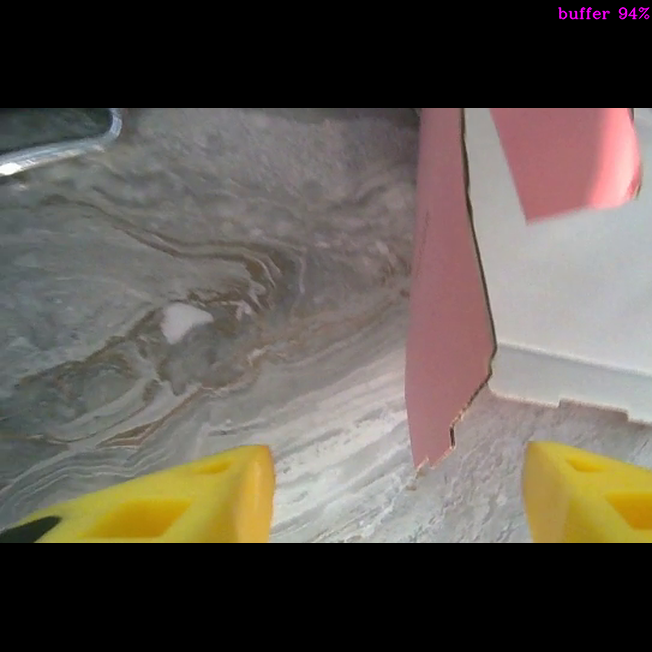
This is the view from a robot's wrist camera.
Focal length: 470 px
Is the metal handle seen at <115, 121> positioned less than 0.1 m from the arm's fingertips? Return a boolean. False
